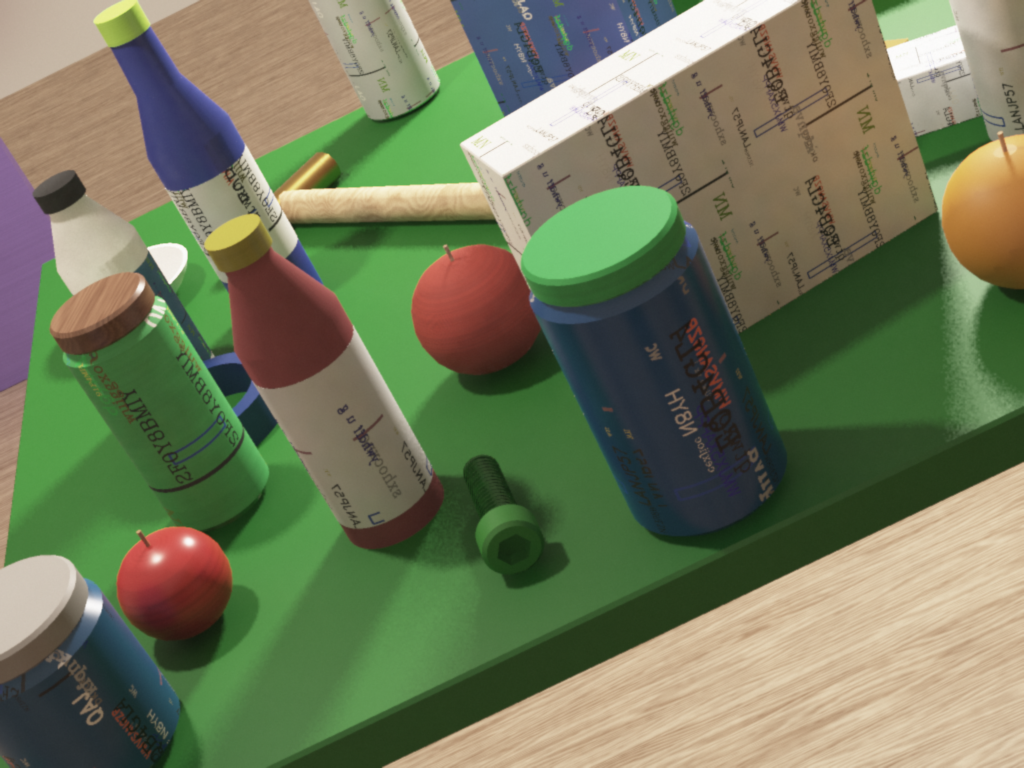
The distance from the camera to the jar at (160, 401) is 90.3 cm.
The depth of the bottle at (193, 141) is 106.3 cm.
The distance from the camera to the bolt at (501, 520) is 79.4 cm.
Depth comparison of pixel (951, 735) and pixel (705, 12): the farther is pixel (951, 735).
